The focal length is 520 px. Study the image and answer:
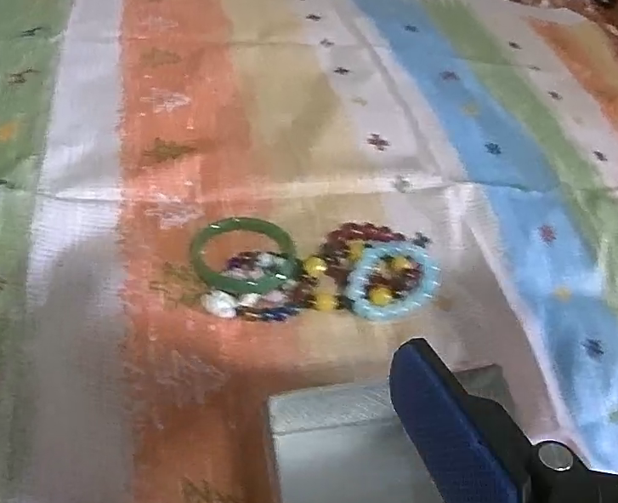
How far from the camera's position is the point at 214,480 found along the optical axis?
26.9 centimetres

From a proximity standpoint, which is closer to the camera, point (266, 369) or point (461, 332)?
point (266, 369)

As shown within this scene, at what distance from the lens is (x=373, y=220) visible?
0.418m

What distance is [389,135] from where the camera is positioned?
1.590 ft

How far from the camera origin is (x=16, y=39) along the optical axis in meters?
0.460

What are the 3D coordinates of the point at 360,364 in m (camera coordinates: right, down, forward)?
(0.036, 0.075, 0.343)

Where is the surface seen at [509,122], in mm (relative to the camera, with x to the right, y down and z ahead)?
(238, -139, 561)

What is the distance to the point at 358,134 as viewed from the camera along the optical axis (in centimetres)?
47.5

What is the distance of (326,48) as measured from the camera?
563mm

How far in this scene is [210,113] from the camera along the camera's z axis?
1.489ft

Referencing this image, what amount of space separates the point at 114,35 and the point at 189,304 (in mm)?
330

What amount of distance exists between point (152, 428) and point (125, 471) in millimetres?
30

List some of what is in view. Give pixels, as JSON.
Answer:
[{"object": "green bangle", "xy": [242, 257]}, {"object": "dark red bead bracelet", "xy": [365, 240]}, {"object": "light blue bead bracelet", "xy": [391, 287]}]

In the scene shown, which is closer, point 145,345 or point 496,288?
point 145,345

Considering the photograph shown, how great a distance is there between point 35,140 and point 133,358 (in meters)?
0.215

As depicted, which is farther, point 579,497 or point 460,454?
point 460,454

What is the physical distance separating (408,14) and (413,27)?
4.5 centimetres

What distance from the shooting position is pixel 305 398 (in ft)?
0.825
